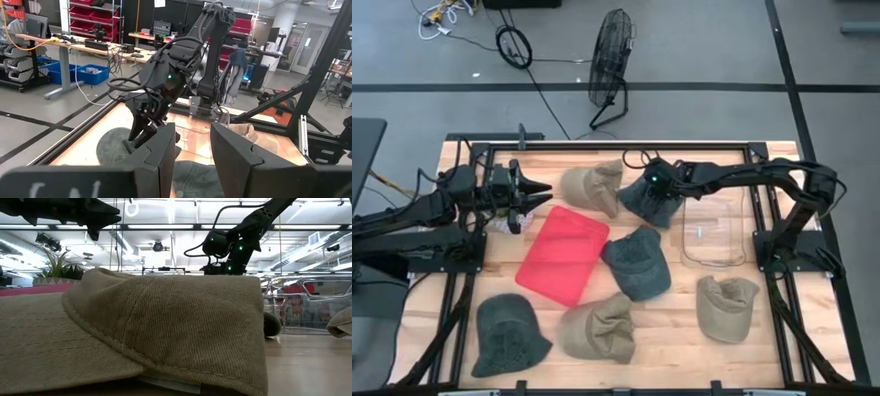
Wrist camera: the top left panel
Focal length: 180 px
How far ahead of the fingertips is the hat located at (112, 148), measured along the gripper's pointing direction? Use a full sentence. Projected onto the approach axis, the distance from the fingertips to the hat located at (112, 148) comes to 28.3 cm.
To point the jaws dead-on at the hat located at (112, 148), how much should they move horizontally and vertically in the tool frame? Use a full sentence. In the wrist camera view, aligning the jaws with the hat located at (112, 148) takes a move of 17.4 cm left and 21.0 cm down.
